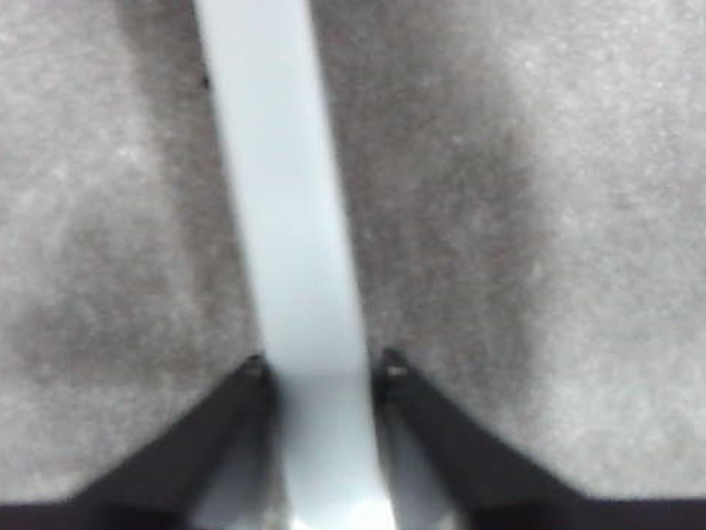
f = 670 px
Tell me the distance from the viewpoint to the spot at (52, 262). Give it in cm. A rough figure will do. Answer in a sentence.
I'd say 13 cm.
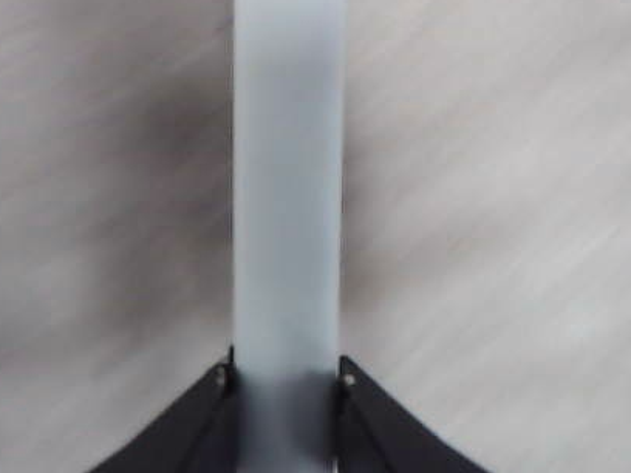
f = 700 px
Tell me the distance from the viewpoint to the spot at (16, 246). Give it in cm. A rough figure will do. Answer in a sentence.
I'd say 23 cm.
